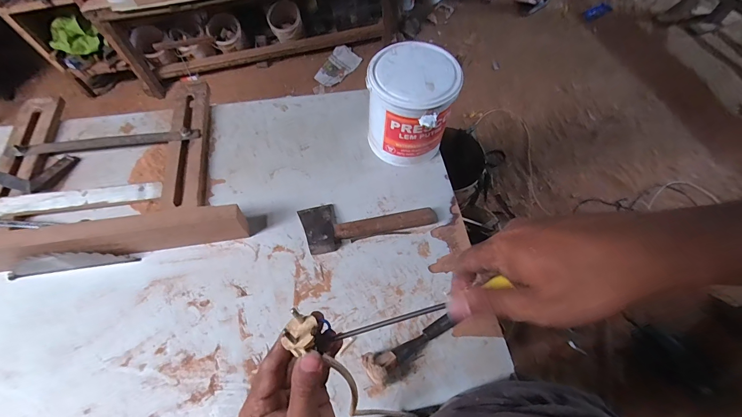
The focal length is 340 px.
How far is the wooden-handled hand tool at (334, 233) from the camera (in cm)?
71.6
